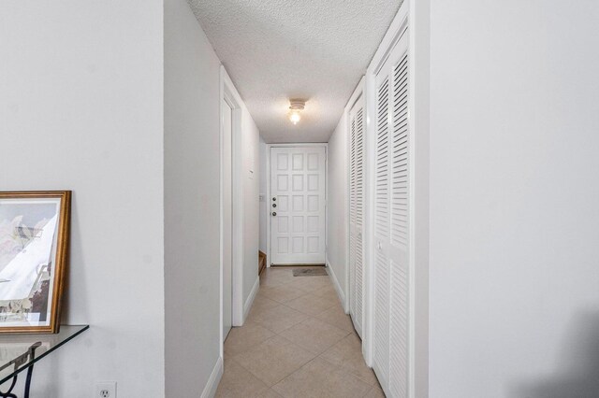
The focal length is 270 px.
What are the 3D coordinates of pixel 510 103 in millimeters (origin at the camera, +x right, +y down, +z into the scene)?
(575, -261, 735)

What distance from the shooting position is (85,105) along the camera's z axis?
1.11 meters

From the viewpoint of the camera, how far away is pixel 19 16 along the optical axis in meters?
1.11

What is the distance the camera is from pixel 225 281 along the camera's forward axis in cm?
240

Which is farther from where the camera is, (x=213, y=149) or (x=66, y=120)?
(x=213, y=149)

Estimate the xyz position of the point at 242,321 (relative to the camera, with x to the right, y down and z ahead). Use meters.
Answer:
(-0.57, 1.23, 2.71)

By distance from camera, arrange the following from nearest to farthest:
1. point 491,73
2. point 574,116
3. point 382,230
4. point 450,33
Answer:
point 574,116 < point 491,73 < point 450,33 < point 382,230

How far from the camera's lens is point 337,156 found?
3.72m

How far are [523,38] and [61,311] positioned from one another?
70.6 inches

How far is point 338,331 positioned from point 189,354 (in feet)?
5.26

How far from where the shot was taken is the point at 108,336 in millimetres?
1110

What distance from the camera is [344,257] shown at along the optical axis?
10.3 ft

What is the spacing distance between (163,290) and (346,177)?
7.43 feet

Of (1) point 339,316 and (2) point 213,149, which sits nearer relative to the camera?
(2) point 213,149

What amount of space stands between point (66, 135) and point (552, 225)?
167cm

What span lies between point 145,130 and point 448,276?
4.30ft

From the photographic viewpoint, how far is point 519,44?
27.7 inches

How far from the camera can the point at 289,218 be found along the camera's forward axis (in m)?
4.98

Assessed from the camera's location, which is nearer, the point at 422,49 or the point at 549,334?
the point at 549,334

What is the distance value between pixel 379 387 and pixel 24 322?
1940mm

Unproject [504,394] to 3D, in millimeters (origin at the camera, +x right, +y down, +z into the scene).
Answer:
(566, 541, 744)

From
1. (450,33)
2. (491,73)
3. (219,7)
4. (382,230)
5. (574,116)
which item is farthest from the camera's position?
(382,230)

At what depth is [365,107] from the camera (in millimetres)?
2125
